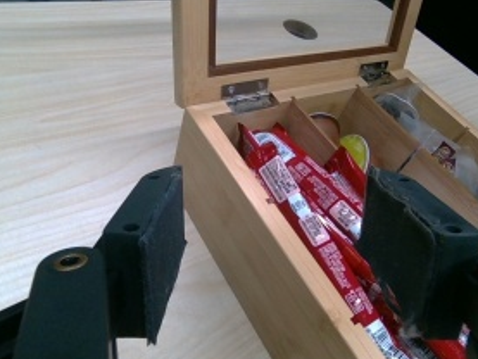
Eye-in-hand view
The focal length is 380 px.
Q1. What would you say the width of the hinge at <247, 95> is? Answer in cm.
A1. 1.9 centimeters.

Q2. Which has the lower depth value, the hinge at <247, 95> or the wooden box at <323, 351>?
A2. The wooden box.

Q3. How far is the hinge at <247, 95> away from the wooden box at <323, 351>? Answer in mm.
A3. 161 millimeters.

